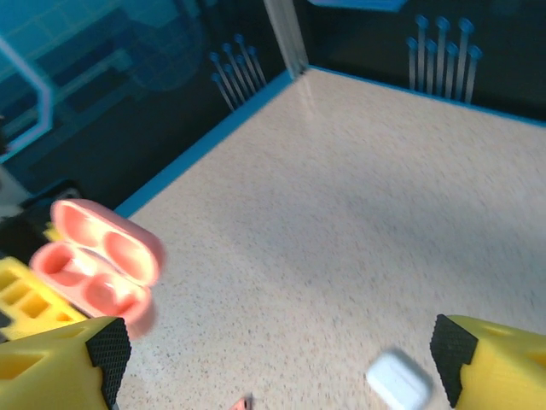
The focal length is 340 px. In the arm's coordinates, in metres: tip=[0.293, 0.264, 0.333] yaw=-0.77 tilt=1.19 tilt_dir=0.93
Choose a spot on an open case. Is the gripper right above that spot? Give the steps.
Open case: pixel (98, 265)
Going straight down, the gripper lands: below the image
Gap right in the image ~ -0.087 m
Gap up in the image ~ 0.044 m
Image right, in the arm's axes = (cos(yaw), sin(yaw)) = (cos(-0.77), sin(-0.77)) = (0.718, -0.696)
Image up, in the arm's axes = (-sin(yaw), cos(yaw)) = (0.696, 0.718)
Move = gap right * image right + gap up * image up = -0.087 * (0.718, -0.696) + 0.044 * (0.696, 0.718) = (-0.032, 0.092) m
Goal = tip + move = (0.293, 0.264) + (-0.032, 0.092) = (0.261, 0.356) m
Distance to move = sqrt((-0.032)**2 + 0.092**2) = 0.097 m
Lined up (within 0.02 m)? 0.097 >= 0.02, so no
